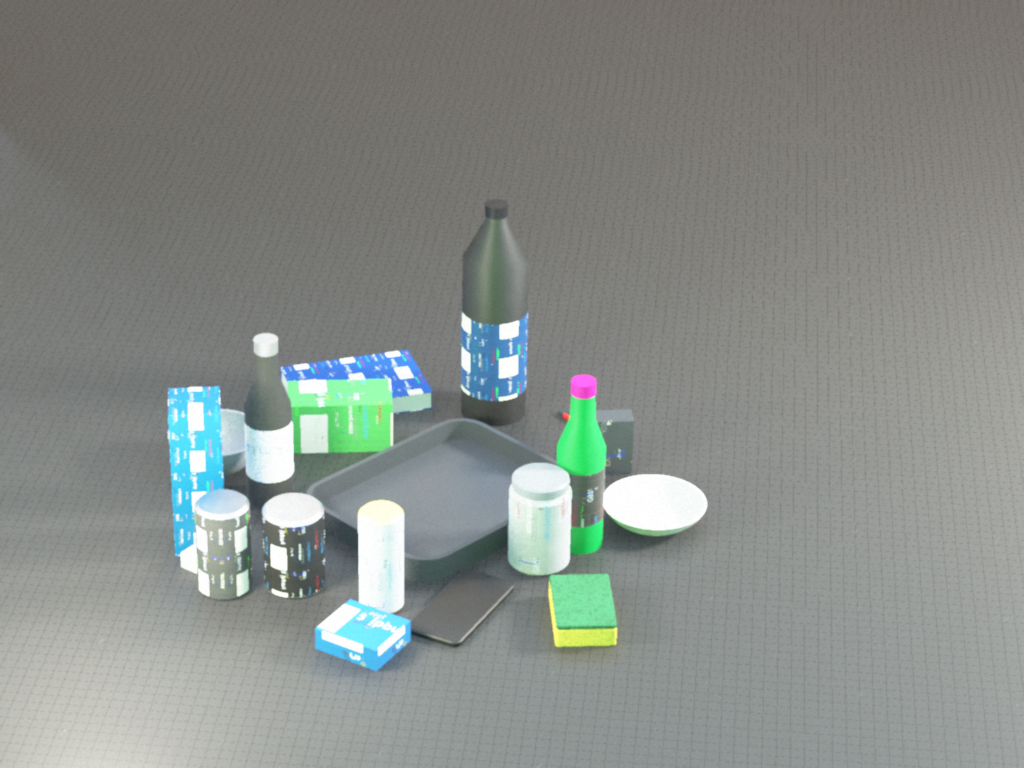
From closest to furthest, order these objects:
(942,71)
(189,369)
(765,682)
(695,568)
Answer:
1. (765,682)
2. (695,568)
3. (189,369)
4. (942,71)

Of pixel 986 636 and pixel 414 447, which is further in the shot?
pixel 414 447

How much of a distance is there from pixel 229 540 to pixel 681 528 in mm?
572

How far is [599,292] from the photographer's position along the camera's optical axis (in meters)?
3.980

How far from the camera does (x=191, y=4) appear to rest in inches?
195.70

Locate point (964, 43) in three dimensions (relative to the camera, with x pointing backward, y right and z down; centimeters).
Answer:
(-486.9, 81.9, -61.6)

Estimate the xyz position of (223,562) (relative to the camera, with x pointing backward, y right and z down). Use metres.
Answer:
(-3.219, -0.345, 0.214)

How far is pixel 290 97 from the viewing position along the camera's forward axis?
4.599 m

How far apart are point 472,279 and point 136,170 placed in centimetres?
98.9

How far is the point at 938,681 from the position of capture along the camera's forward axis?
3.129 meters

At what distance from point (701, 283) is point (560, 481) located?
32.39 inches

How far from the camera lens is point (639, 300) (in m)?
3.960

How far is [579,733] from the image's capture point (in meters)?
3.029

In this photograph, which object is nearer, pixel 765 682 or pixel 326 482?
pixel 765 682

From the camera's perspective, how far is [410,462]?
3.536m

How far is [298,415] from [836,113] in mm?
1432

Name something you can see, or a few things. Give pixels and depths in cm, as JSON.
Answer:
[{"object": "can", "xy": [223, 544], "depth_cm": 320.6}, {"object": "bottle", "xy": [584, 467], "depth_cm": 329.2}]

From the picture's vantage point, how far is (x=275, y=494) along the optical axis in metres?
3.424
